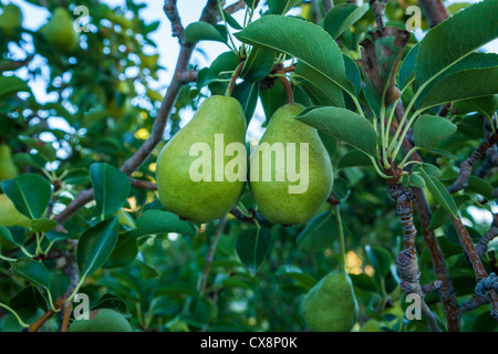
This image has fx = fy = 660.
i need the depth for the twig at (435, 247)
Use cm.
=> 57.6
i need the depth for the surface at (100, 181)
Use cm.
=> 61.7
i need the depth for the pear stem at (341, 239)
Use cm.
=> 64.3
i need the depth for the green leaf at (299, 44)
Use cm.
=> 45.8
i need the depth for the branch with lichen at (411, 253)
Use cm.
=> 44.9
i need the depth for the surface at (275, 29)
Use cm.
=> 45.3
